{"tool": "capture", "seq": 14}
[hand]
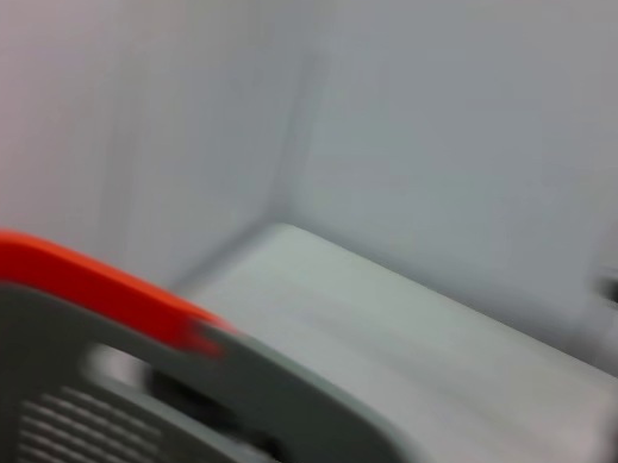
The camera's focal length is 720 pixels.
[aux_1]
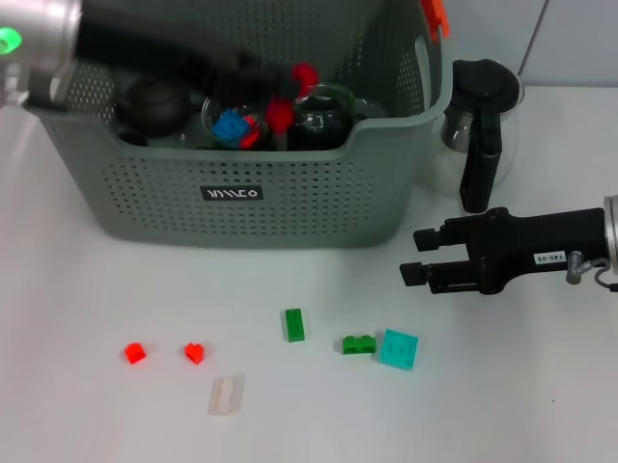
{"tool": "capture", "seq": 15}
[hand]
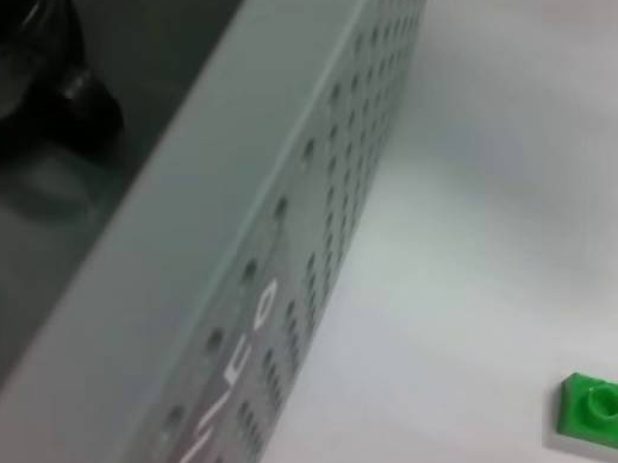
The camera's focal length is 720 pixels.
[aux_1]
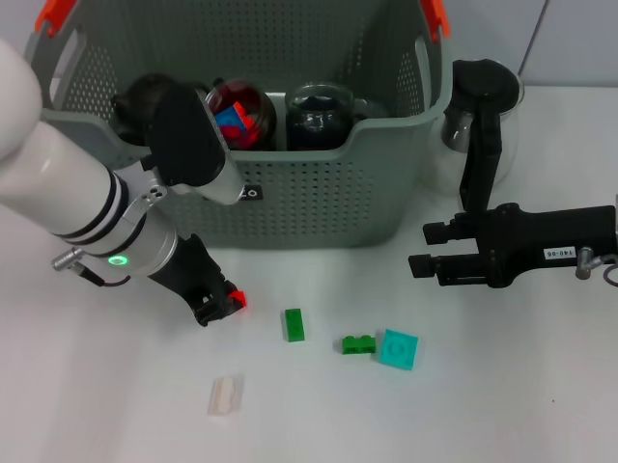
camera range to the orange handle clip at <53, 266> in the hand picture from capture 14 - 0.36 m
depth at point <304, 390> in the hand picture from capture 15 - 0.21 m
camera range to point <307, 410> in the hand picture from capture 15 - 0.21 m
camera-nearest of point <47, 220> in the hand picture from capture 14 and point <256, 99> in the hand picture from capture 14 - point <47, 220> in the hand picture from capture 14
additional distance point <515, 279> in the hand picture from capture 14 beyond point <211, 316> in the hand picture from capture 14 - 0.49 m
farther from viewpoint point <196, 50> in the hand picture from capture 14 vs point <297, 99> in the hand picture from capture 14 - point <297, 99> in the hand picture from capture 14
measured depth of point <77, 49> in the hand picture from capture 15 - 0.23 m
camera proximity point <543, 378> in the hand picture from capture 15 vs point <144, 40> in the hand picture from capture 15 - point <543, 378> in the hand picture from capture 15
